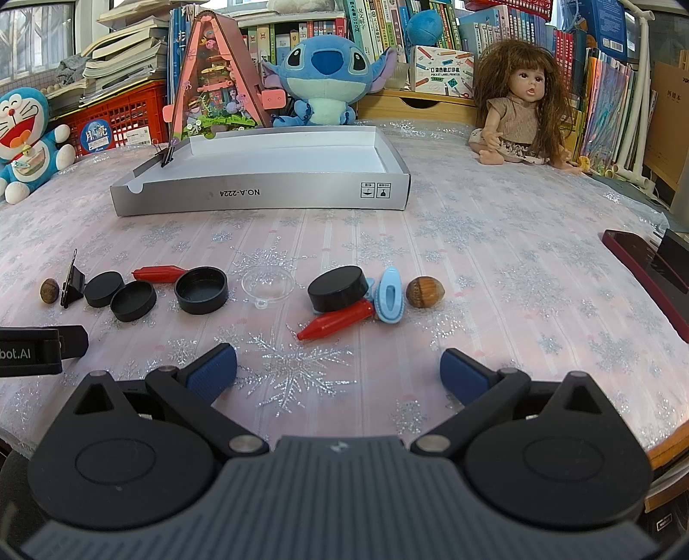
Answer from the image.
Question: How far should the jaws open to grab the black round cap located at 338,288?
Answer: approximately 32 mm

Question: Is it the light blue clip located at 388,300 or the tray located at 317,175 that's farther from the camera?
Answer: the tray

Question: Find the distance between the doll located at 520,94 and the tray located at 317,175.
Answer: approximately 415 mm

